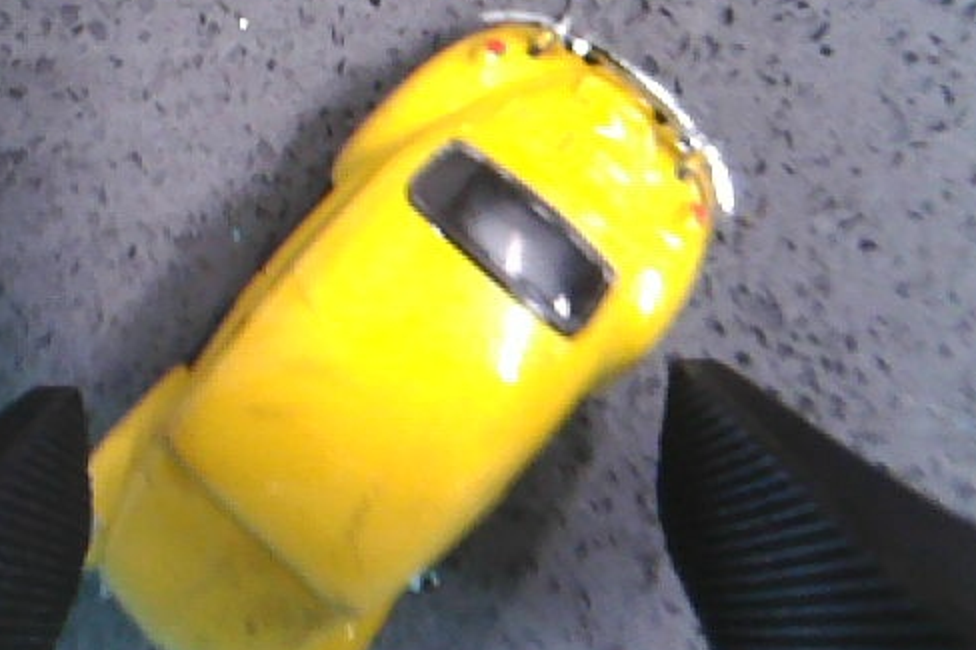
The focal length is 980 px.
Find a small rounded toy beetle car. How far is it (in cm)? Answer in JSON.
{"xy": [507, 237], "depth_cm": 11.4}
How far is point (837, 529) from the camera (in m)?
0.075
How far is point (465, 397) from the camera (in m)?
0.112
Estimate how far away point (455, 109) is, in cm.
12.7
